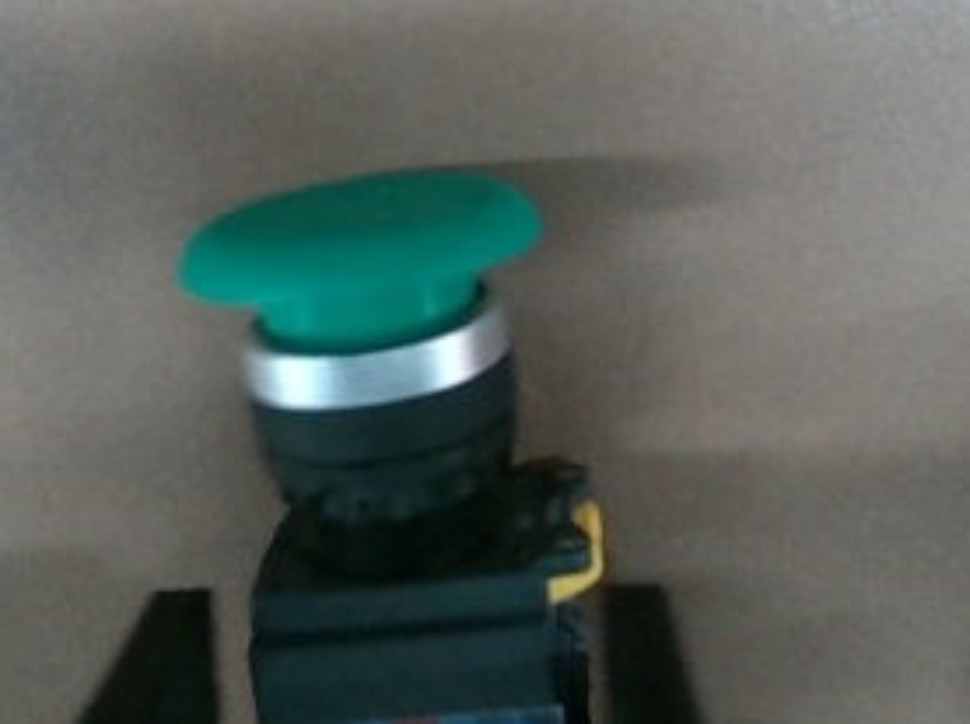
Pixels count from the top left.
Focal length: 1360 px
What depth would a depth sensor at the camera report for the green-capped button @ <372, 260>? [inches] No need to be exact.
5 in

